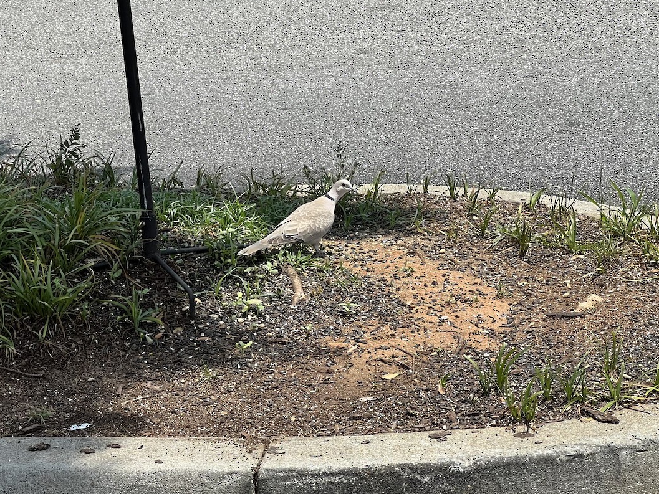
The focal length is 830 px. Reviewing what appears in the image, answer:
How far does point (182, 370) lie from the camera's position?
319cm

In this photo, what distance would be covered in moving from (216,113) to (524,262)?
10.2ft

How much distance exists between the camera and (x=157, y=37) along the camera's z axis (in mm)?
7569

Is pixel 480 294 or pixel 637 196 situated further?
pixel 637 196

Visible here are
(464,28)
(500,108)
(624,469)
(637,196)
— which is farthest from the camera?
(464,28)

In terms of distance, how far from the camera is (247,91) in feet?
21.8

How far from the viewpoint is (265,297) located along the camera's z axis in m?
3.68

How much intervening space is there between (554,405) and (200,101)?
4.37m

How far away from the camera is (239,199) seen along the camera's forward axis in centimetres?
471

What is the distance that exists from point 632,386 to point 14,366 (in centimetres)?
230

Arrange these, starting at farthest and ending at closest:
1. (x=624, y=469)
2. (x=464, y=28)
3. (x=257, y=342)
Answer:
1. (x=464, y=28)
2. (x=257, y=342)
3. (x=624, y=469)

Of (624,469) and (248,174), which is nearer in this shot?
(624,469)

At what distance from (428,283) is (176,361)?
125 centimetres

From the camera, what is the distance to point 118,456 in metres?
2.60

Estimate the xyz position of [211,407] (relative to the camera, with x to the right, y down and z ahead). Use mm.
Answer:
(-421, 575, 2958)

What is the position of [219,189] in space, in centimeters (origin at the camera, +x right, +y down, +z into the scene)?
(-63, -33, 472)

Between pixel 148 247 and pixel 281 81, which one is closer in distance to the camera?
pixel 148 247

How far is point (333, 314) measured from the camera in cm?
359

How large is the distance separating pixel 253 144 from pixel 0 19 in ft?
12.8

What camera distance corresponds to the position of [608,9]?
7749 mm

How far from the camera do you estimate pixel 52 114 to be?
6.36 m

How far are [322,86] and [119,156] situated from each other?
1.83 meters

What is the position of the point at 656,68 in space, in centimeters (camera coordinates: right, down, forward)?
(263, -144, 673)
